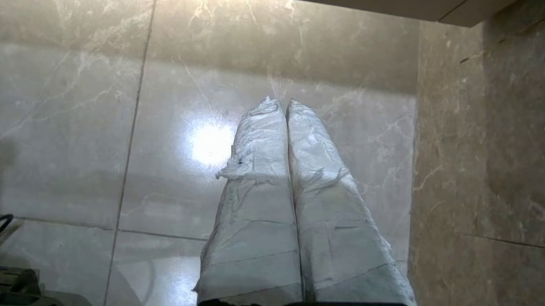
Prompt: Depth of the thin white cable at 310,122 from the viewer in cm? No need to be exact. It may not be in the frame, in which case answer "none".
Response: none

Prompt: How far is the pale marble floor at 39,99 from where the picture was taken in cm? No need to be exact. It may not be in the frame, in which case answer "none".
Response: 71 centimeters

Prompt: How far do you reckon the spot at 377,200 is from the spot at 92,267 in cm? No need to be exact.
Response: 55 centimeters

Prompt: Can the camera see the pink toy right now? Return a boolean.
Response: false

